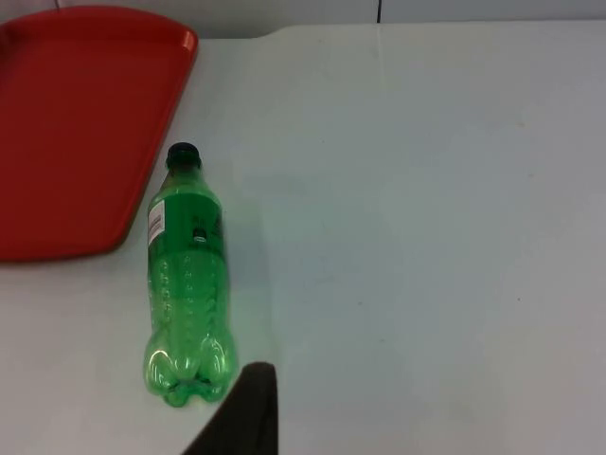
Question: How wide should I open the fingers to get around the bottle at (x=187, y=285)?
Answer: ~2.3 inches.

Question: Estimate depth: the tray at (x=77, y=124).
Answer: ~23.7 inches.

